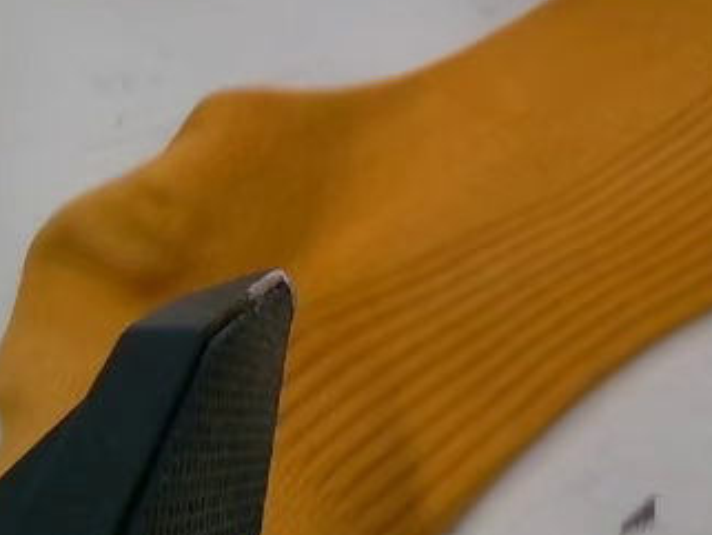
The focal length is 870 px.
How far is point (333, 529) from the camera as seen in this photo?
0.125m

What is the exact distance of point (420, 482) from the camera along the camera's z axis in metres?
0.128

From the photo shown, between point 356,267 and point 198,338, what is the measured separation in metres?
0.069

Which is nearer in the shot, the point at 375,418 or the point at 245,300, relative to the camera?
the point at 245,300

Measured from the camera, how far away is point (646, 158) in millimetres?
150

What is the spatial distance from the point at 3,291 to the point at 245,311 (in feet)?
0.289

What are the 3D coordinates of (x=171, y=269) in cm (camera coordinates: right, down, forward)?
(-3.0, 0.0, 15.2)

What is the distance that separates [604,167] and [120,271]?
85 millimetres

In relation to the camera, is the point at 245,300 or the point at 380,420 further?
the point at 380,420

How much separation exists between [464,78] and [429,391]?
6.5 centimetres

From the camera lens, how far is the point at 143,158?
0.174 metres

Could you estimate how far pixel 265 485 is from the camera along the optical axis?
100mm

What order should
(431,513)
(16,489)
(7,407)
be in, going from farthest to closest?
(7,407) > (431,513) > (16,489)

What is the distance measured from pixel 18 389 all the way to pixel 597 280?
95 mm

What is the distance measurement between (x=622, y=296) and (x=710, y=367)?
0.018 metres

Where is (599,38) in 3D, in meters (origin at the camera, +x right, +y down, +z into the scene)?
(0.049, -0.046, 0.168)

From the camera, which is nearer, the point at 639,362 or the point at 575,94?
the point at 639,362

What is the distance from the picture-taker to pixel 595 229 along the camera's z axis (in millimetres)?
145

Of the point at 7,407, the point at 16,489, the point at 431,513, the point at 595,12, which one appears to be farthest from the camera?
the point at 595,12

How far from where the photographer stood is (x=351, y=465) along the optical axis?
0.130m

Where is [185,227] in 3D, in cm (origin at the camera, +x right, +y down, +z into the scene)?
(-2.8, -0.7, 15.2)

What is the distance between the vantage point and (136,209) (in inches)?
5.97

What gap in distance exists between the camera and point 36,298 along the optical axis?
0.155 metres
